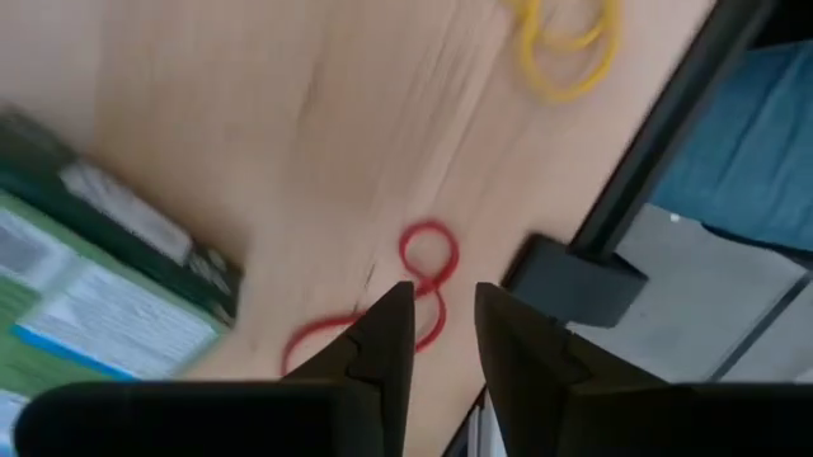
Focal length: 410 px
Question: State the lateral offset of the green-white-blue packet at 95,298 with respect to the gripper tips. Reply in plain English.
Answer: Lining my fingers up with the green-white-blue packet at 95,298 takes a sideways move of 0.083 m to the left.

Question: distance camera the green-white-blue packet at 95,298
Reply in plain English.
Answer: The green-white-blue packet at 95,298 appears at a camera distance of 0.094 m.

